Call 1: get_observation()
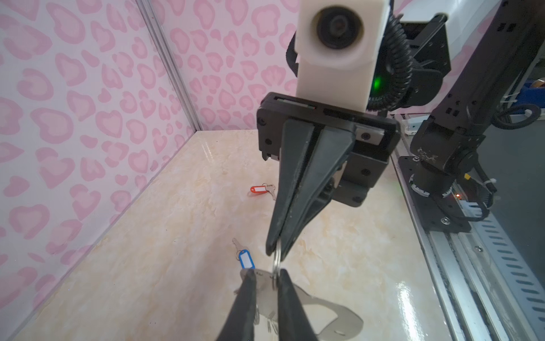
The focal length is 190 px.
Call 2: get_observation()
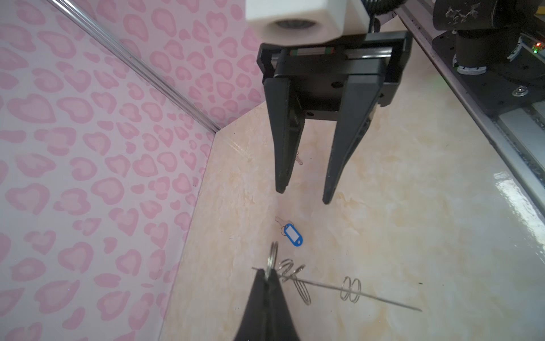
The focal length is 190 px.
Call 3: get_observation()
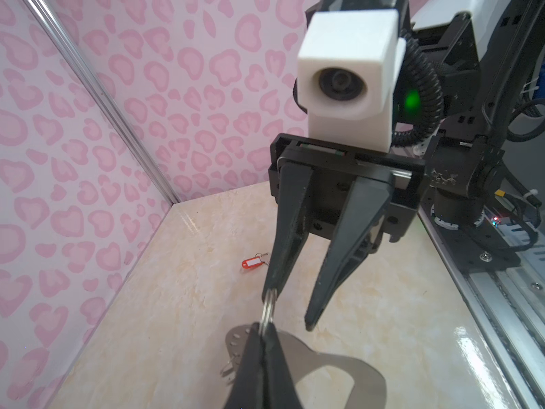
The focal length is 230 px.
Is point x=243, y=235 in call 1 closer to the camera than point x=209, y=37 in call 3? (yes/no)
yes
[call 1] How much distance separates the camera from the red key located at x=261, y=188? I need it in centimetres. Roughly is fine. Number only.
50
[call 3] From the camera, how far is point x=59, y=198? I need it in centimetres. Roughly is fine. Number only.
51
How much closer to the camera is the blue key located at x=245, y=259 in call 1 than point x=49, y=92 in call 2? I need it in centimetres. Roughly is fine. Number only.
11
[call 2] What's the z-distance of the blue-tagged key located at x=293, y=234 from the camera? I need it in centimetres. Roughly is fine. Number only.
38
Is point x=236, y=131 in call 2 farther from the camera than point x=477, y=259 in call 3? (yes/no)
yes
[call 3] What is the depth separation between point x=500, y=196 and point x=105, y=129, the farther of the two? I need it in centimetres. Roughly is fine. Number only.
24
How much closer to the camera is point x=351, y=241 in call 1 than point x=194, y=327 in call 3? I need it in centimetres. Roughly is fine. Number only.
6
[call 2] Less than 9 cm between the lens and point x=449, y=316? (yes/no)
no
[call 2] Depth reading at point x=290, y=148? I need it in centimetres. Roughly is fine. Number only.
16
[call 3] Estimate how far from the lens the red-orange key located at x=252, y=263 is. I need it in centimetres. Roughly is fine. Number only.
48
